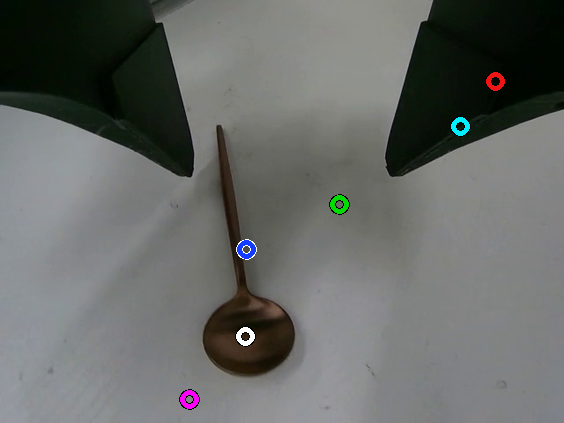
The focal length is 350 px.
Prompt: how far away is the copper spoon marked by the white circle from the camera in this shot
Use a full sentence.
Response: The image puts the copper spoon marked by the white circle at a depth of 11.1 cm.

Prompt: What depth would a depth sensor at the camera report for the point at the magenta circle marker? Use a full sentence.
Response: The distance from the camera to the point at the magenta circle marker is 10.3 cm.

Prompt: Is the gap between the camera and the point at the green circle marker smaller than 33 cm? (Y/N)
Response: Y

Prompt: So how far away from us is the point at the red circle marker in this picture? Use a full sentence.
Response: Relative to the camera, the point at the red circle marker sits at a depth of 7.5 cm.

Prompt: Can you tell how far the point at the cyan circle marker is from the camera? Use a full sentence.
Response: The estimated depth of the point at the cyan circle marker from the camera is 9.0 cm.

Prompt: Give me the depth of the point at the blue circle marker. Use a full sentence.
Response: Measured from the camera, the point at the blue circle marker is 13.7 cm away.

